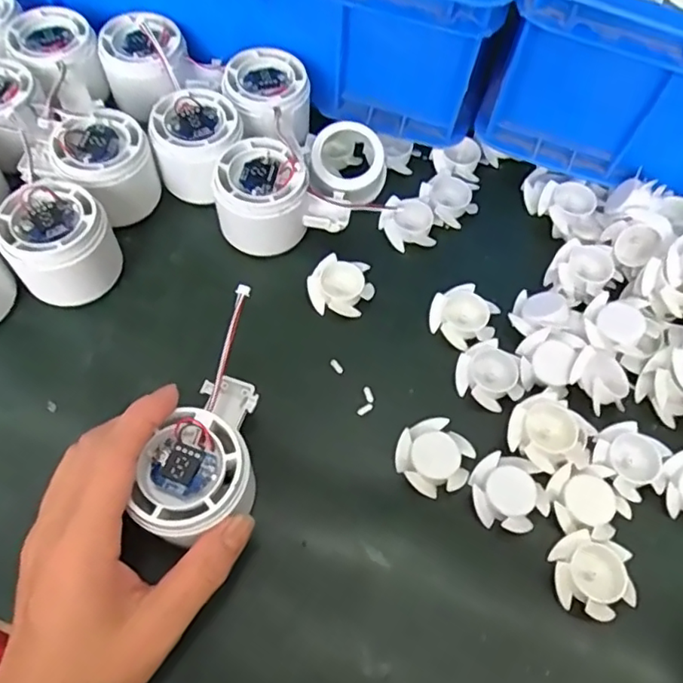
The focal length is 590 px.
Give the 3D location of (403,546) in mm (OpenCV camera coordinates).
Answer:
(33, 108, 311)

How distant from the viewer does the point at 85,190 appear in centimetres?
34.9

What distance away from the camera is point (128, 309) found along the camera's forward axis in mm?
362

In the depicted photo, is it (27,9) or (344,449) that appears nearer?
(344,449)

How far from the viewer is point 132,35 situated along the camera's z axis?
1.351ft

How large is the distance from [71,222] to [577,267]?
1.017 ft

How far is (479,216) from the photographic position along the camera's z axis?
1.356 feet

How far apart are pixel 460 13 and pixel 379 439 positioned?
0.826 ft

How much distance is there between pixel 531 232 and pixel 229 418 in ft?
0.81

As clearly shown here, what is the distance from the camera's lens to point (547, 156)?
402 millimetres

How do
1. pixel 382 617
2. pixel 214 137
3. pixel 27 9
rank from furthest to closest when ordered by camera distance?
pixel 27 9 → pixel 214 137 → pixel 382 617

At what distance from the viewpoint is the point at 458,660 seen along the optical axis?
28.4cm

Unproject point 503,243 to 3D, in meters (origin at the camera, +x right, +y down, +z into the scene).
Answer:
(0.113, -0.068, 0.410)

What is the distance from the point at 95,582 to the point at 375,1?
0.35 m

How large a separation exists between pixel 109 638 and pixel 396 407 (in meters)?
0.18

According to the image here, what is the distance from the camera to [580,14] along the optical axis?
0.32m

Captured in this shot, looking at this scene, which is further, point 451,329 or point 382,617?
point 451,329

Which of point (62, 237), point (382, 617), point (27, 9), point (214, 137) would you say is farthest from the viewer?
point (27, 9)

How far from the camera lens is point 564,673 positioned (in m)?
0.28

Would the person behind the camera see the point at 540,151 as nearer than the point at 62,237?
No

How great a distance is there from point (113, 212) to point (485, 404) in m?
0.26

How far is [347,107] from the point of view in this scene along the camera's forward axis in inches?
17.11

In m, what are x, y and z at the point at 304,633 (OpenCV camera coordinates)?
(-0.018, 0.142, 0.288)
